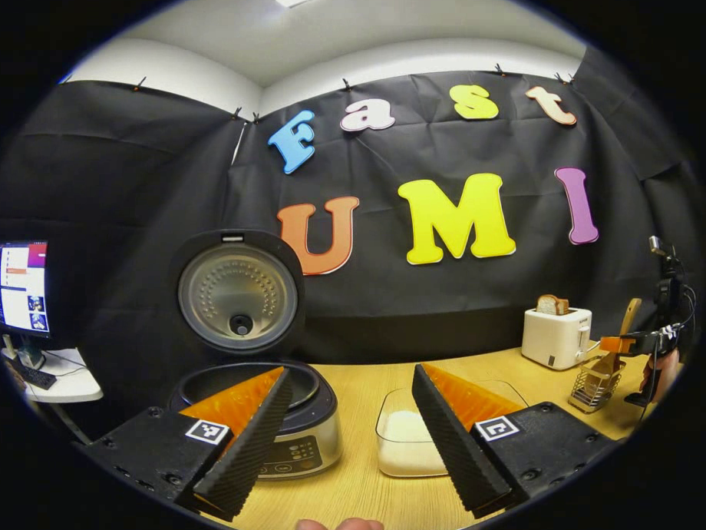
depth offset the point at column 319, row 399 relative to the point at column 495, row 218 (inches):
-14.7
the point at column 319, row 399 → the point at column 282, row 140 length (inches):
44.1
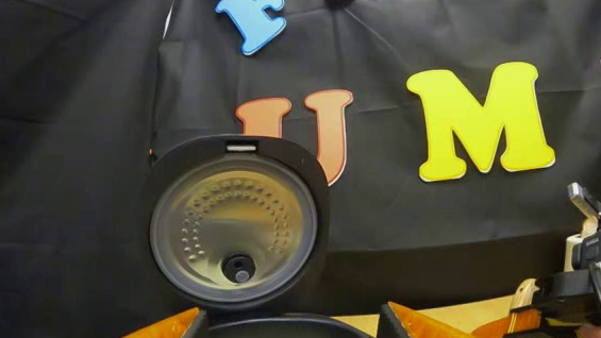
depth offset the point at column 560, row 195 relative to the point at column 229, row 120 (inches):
-12.7
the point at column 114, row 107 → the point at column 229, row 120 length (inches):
13.8
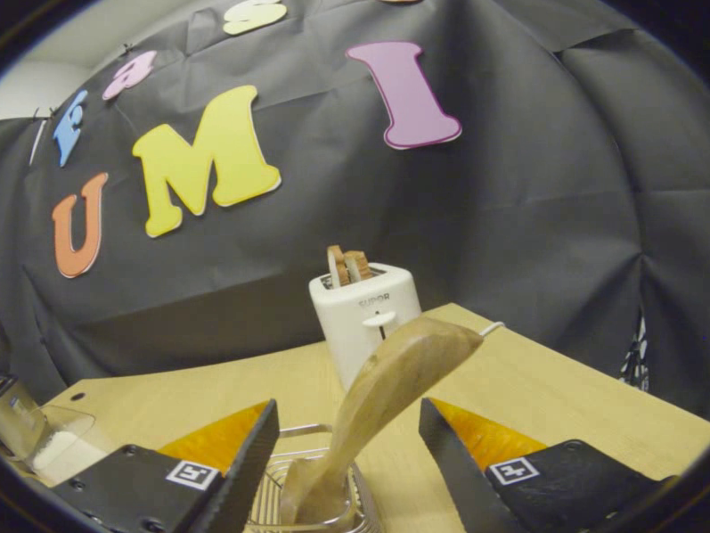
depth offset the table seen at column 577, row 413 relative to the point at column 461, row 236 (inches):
-14.4
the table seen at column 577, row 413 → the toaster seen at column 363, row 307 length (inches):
10.9
